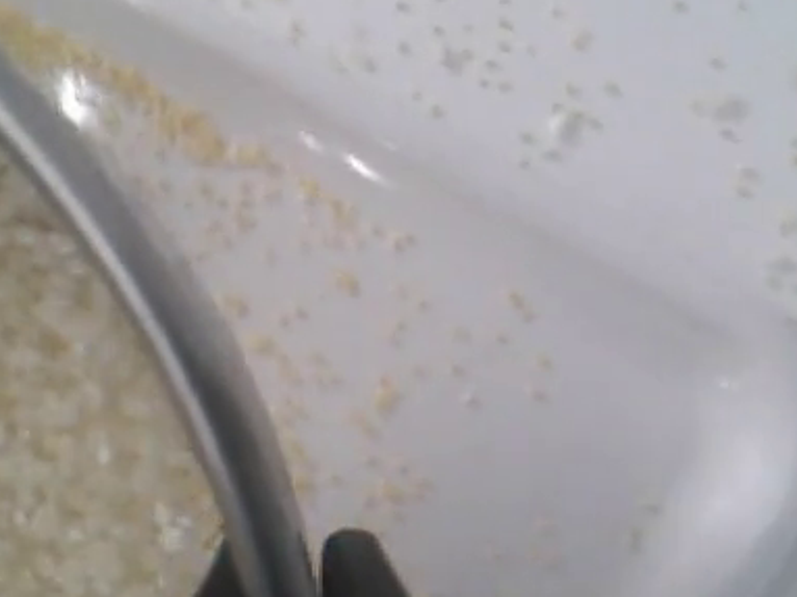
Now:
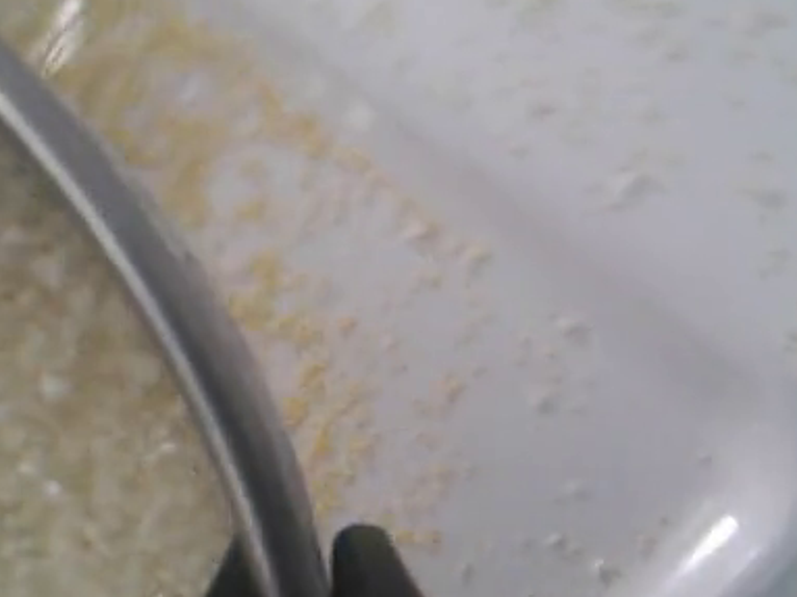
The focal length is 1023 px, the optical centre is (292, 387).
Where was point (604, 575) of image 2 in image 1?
[604, 566]
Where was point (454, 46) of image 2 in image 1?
[348, 4]
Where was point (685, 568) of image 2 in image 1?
[696, 547]
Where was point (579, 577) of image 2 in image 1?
[576, 572]
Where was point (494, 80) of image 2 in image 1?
[397, 33]
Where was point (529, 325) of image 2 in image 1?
[477, 299]
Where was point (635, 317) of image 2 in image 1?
[594, 271]
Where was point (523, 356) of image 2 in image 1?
[475, 334]
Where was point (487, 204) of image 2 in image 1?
[410, 172]
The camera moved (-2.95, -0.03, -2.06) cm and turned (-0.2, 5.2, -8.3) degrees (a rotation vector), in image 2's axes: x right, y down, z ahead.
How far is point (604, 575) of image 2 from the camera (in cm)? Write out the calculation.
In image 1: (604, 566)
Lens distortion: small
With the camera's turn undone = (604, 566) rotated by (0.2, -5.2, 8.3) degrees = (477, 594)
Shift in x = 477 - 604 = -127 px
Pixels from centre = 477 - 292 = 185 px
Depth = (focal length * move right - pixels from centre * move ahead) / shift = (1023 * (-2.95) - 185 * (-2.06)) / (-127) = (-3017.85 - (-381.1)) / (-127) = -2636.75 / (-127) = 20.8 cm
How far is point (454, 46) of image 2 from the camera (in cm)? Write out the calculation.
In image 1: (348, 4)
Lens distortion: small
With the camera's turn undone = (348, 4) rotated by (0.2, -5.2, 8.3) degrees = (310, 7)
Shift in x = 310 - 454 = -144 px
Pixels from centre = 310 - 292 = 18 px
Depth = (focal length * move right - pixels from centre * move ahead) / shift = (1023 * (-2.95) - 18 * (-2.06)) / (-144) = (-3017.85 - (-37.08)) / (-144) = -2980.77 / (-144) = 20.7 cm
